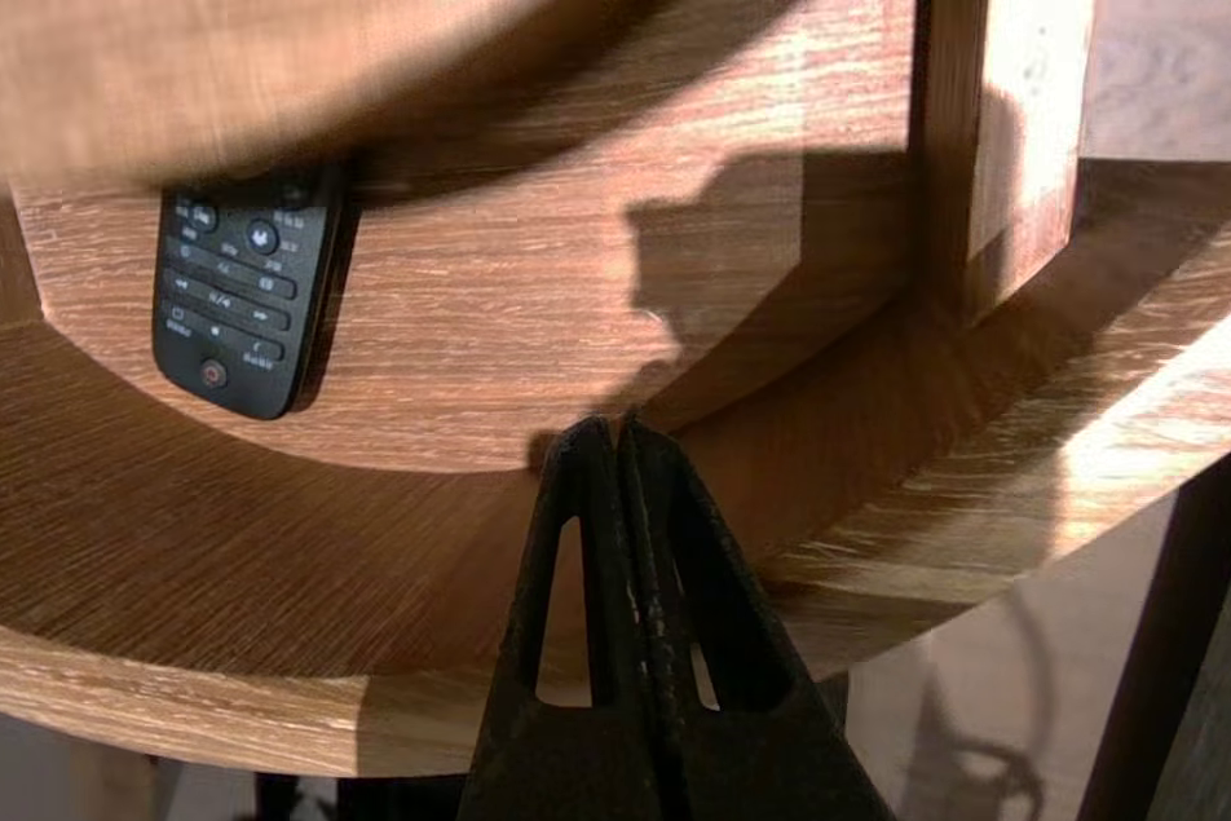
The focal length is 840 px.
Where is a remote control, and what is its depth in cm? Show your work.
Position in the image: (243, 260)
Edges: (225, 406), (256, 179)
Size in the image = sqrt((256 - 225)^2 + (406 - 179)^2) = 229 px
Actual size ≈ 6.0 cm
Depth = focal length * actual size / size in the image = 840 * 6.0 / 229 = 22.0 cm
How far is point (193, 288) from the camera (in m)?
0.221
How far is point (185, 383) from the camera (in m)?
0.229
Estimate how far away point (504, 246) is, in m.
0.204
